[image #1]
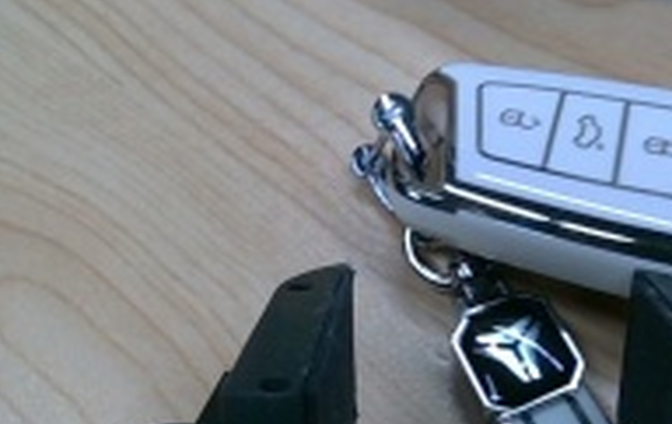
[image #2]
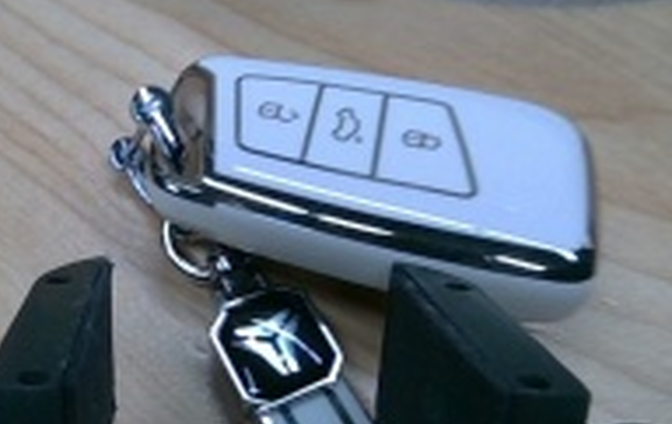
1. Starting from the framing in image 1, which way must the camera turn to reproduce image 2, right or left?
right
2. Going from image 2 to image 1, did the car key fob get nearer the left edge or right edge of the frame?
right edge
